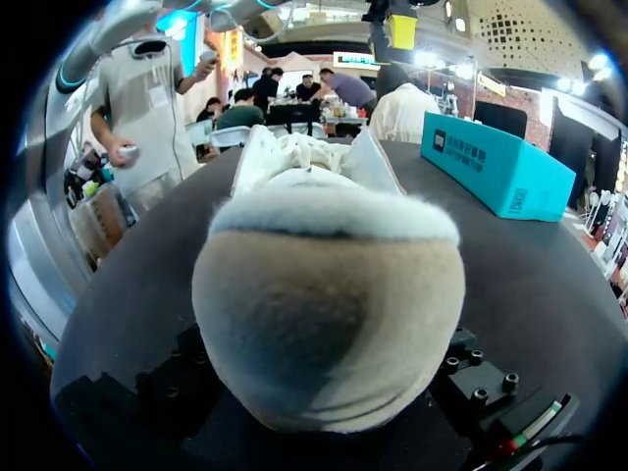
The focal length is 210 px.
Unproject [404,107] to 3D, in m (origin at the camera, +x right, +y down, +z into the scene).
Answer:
(0.393, -0.684, 0.843)

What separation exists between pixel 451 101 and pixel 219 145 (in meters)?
4.058

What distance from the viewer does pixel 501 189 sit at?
0.242m

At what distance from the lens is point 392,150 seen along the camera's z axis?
56.6 centimetres

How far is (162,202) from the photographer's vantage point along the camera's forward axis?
32.0cm

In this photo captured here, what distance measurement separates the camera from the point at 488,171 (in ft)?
0.885

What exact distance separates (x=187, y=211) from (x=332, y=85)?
2417 mm

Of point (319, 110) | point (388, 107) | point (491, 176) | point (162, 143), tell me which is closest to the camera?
point (491, 176)

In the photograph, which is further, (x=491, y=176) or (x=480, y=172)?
(x=480, y=172)

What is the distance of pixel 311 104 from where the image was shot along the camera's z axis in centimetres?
106.2

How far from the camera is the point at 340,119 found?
6.904 feet

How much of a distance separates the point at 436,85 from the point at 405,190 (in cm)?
448.5

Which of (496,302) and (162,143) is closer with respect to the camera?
(496,302)

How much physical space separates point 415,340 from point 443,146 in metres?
0.513

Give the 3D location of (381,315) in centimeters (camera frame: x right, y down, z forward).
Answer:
(1.1, 1.5, 4.0)

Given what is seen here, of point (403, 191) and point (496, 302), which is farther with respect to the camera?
point (403, 191)

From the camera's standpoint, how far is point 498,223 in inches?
9.68

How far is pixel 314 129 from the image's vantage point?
113.3 centimetres

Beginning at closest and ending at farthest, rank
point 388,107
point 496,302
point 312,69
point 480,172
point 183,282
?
point 496,302, point 183,282, point 480,172, point 388,107, point 312,69

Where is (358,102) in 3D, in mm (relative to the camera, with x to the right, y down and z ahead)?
(375, -1689, 2091)

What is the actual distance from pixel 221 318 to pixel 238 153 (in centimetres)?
67.2

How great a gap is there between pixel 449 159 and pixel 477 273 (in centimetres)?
33.7

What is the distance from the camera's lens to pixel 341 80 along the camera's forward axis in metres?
1.872
